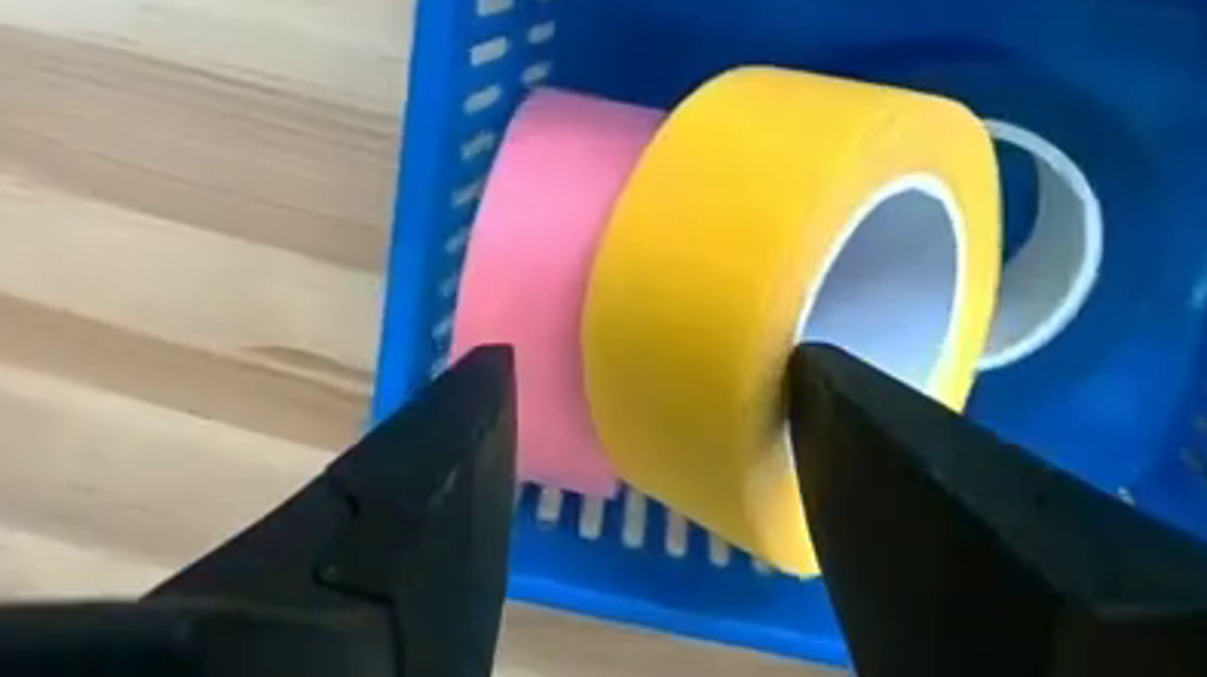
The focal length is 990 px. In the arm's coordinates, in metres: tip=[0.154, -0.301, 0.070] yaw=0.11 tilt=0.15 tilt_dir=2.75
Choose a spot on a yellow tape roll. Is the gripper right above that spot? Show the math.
Yellow tape roll: pixel (804, 225)
Going straight down, the gripper lands at: (668, 379)
Gap right in the picture ≈ 0.014 m
Gap up in the picture ≈ 0.019 m
Picture right, in the arm's axes = (cos(yaw), sin(yaw)) = (cos(0.11), sin(0.11)) = (0.994, 0.110)
Picture up, in the arm's axes = (-sin(yaw), cos(yaw)) = (-0.110, 0.994)
Move = gap right × picture right + gap up × picture up = 0.014 × (0.994, 0.110) + 0.019 × (-0.110, 0.994) = (0.012, 0.020) m
New position = tip + move = (0.154, -0.301) + (0.012, 0.020) = (0.166, -0.281) m
Distance to move = √(0.012² + 0.020²) = 0.023 m
Lined up (within 0.02 m)? 0.023 ≥ 0.02, so no
